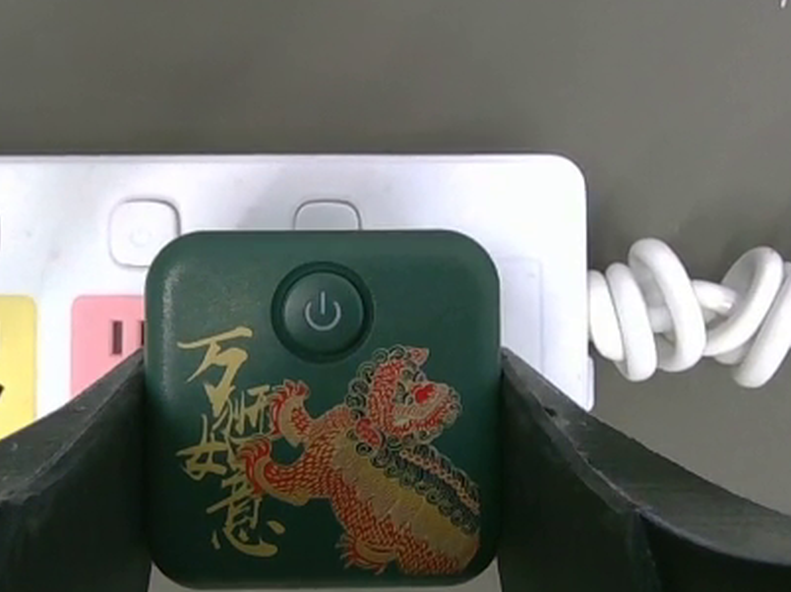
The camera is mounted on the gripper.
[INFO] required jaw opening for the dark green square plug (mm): 54
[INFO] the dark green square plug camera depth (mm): 117
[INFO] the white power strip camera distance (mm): 173
